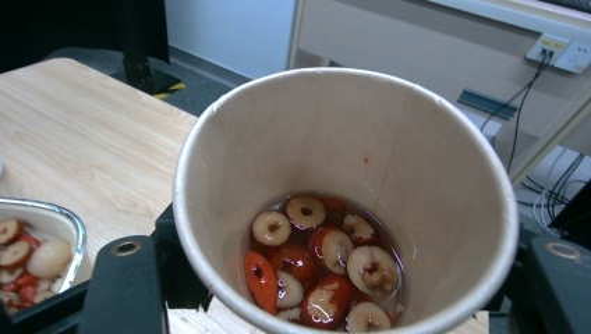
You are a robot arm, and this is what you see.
**Which has more distance from the camera: pixel (523,121) or pixel (522,279)?**
pixel (523,121)

**I need the actual distance from pixel (566,263) to pixel (435,77), not the on-screen one. No need to be exact.**
1369 mm

**Is it pixel (435,77) or pixel (566,263) that's farther from the camera?**
pixel (435,77)

**Camera distance of pixel (126,50)? No need to be exact.**
1503 mm

**Say which is nearer to the lens: pixel (170,244) or pixel (534,201).**
pixel (170,244)

